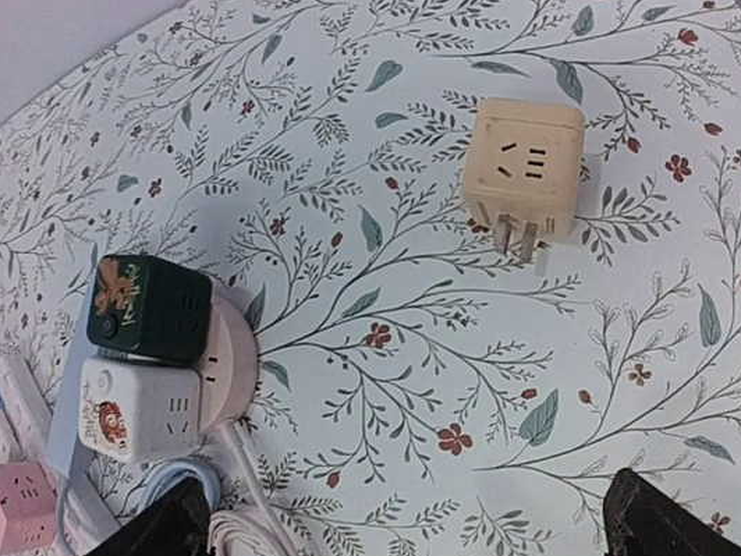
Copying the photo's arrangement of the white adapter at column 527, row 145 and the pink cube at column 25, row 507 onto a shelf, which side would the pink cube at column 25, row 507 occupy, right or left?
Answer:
Left.
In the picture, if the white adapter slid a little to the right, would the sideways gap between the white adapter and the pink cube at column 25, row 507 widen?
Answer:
Yes.
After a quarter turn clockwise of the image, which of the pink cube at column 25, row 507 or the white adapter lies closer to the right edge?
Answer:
The white adapter.
